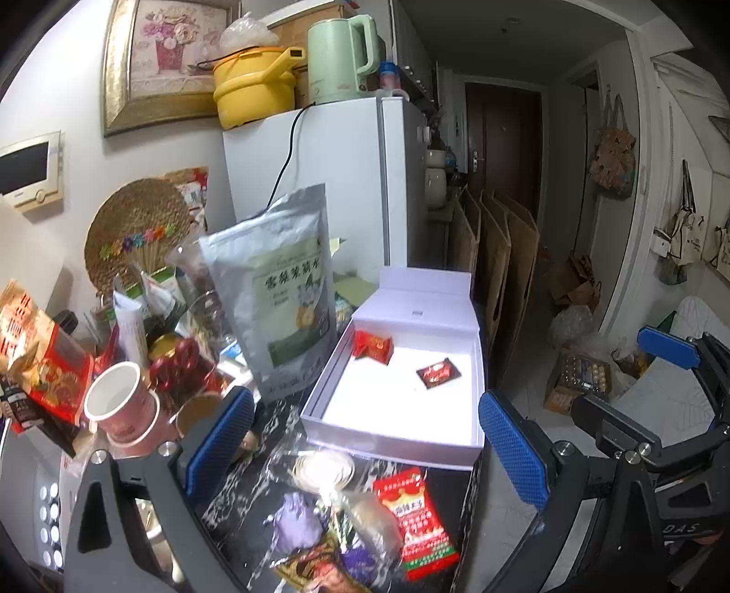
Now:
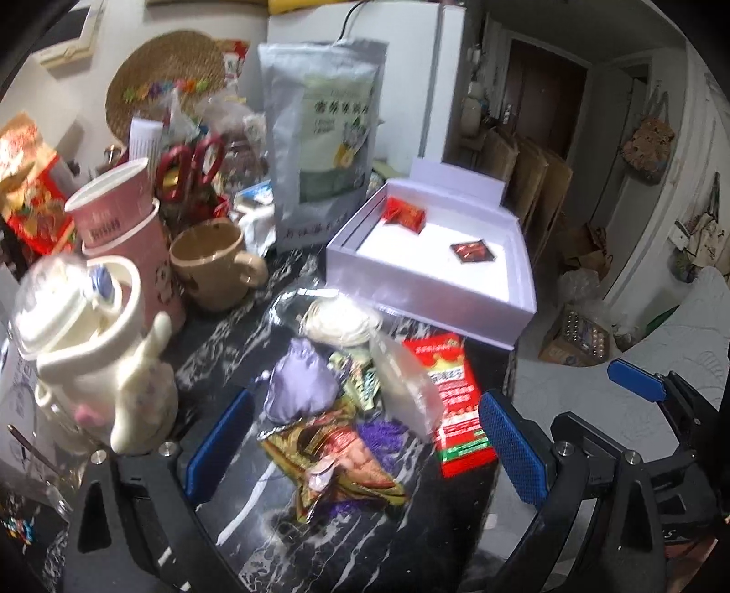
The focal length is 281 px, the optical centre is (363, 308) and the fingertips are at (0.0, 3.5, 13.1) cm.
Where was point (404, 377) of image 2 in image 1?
[365, 524]
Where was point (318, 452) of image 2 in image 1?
[311, 575]
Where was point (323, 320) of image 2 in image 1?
[307, 474]
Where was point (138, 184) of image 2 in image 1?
[140, 396]
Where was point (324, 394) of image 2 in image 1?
[312, 536]
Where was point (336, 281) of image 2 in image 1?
[314, 437]
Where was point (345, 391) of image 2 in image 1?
[329, 528]
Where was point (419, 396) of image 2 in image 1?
[378, 537]
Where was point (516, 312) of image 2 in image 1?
[466, 449]
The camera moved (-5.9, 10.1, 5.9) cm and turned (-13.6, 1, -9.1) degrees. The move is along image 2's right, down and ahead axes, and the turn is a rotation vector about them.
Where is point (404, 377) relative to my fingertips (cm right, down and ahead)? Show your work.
Same point in image 1: (365, 524)
Lens distortion: too large to triangulate
Depth ≈ 19.2 cm
Right of the camera = (x - centre x) * depth / focal length = (404 - 363) * 19.2 / 281 = 2.8 cm
Down from the camera = (y - centre y) * depth / focal length = (377 - 308) * 19.2 / 281 = 4.7 cm
Offset = (right, down, depth) - fingertips = (2.8, 4.7, 19.2) - (0.0, 3.5, 13.1) = (2.8, 1.2, 6.1) cm
Is that point where the fingertips would close? no
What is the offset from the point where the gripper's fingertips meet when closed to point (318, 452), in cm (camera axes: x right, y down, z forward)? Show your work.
Same point in image 1: (311, 575)
Lens distortion: too large to triangulate
Depth ≈ 15.7 cm
Right of the camera ≈ -2.8 cm
Down from the camera ≈ 8.9 cm
Offset = (right, down, depth) - fingertips = (-2.8, 8.9, 15.7) - (0.0, 3.5, 13.1) = (-2.8, 5.4, 2.6) cm
Is that point where the fingertips would close? no
